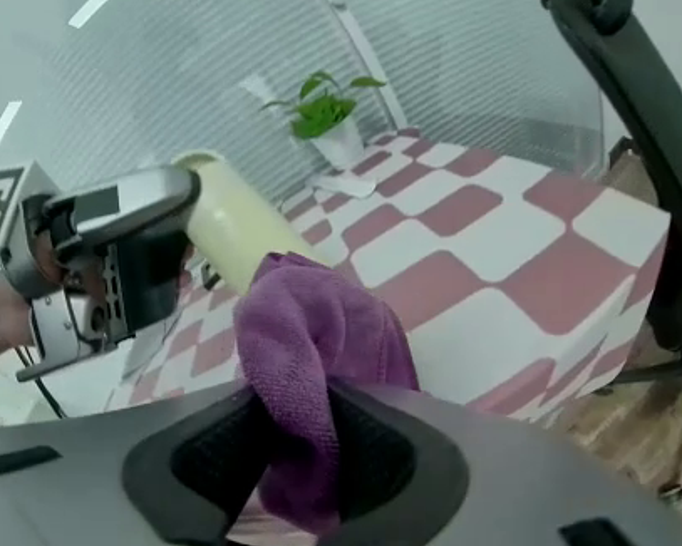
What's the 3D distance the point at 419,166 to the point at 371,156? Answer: 172 millimeters
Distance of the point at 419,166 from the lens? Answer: 374 millimeters
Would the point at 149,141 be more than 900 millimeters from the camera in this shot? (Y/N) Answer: N
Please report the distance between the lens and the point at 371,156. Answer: 513 millimeters
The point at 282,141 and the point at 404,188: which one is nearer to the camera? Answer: the point at 404,188
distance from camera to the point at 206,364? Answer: 309 millimeters
